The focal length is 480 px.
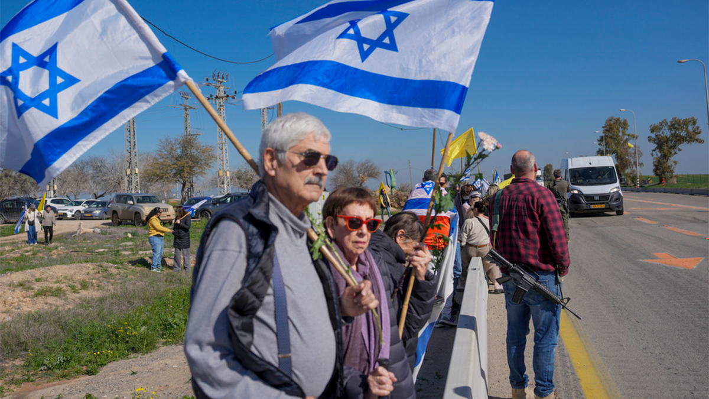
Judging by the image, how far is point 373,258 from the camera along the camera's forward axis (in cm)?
283

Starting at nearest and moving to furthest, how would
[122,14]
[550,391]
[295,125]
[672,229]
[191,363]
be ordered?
[191,363]
[295,125]
[122,14]
[550,391]
[672,229]

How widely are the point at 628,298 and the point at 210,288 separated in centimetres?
757

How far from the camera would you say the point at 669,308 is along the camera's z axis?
22.0 feet

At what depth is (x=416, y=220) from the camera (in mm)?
4277

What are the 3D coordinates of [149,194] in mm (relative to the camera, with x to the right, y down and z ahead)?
(-14210, -327, 33125)

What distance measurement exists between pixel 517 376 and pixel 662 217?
719 inches

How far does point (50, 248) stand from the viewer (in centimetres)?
1972

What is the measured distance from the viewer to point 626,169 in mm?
65188

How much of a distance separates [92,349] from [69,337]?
0.80 m

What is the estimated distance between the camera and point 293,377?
5.38 ft

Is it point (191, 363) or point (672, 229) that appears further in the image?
point (672, 229)

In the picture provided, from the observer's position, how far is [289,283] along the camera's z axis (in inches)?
63.8

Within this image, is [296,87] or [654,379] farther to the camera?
[654,379]

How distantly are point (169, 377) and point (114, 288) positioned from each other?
6.55m

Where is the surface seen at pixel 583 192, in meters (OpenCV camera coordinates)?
(9.93, -0.28, 20.75)

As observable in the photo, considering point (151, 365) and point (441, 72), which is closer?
point (441, 72)

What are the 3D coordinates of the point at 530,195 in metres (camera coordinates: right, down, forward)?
(1.46, -0.03, 3.97)

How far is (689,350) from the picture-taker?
16.8 feet

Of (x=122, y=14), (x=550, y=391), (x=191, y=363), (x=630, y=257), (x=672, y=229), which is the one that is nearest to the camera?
(x=191, y=363)

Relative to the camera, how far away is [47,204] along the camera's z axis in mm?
24266

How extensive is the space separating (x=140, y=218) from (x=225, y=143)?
25567mm

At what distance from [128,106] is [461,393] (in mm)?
2522
